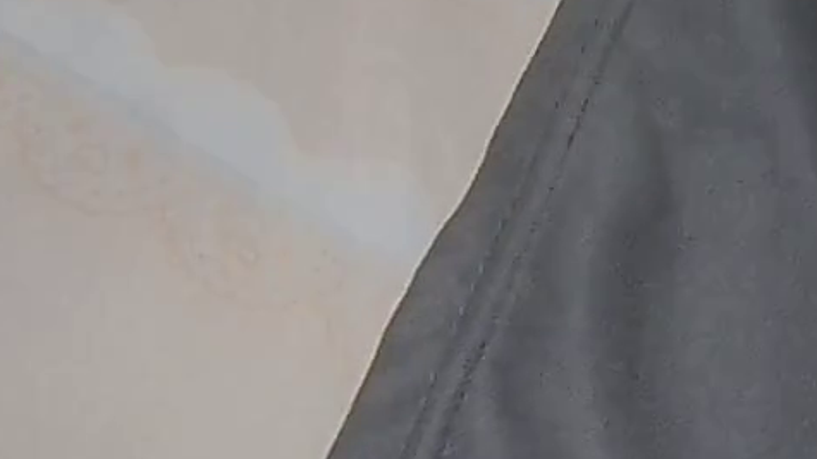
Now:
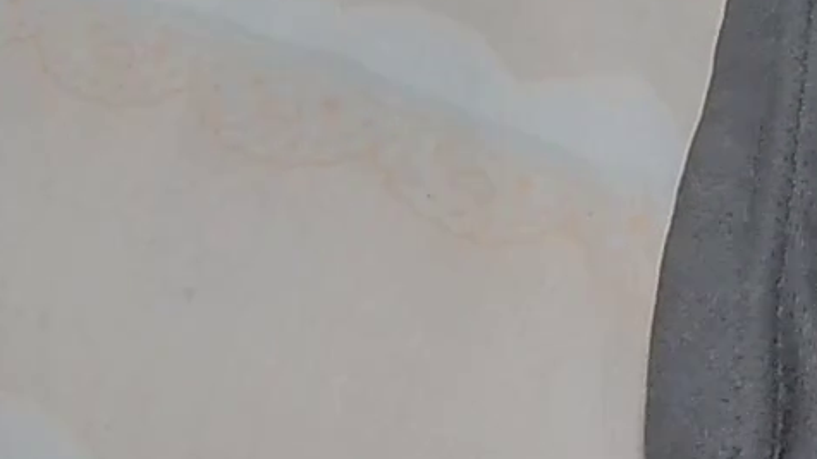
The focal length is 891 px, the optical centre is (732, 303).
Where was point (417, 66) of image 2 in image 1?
[214, 131]
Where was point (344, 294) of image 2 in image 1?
[118, 336]
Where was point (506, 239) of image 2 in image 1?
[259, 304]
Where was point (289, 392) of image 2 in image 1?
[63, 413]
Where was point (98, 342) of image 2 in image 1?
out of view
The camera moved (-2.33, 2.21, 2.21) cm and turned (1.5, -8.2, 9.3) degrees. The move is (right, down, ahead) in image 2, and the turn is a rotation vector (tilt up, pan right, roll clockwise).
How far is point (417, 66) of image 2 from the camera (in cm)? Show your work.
Match in image 1: (214, 131)
Lens distortion: too large to triangulate
Depth by eye ≈ 12.3 cm
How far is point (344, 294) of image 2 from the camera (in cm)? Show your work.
Match in image 1: (118, 336)
Lens distortion: too large to triangulate
Depth by eye ≈ 10.5 cm
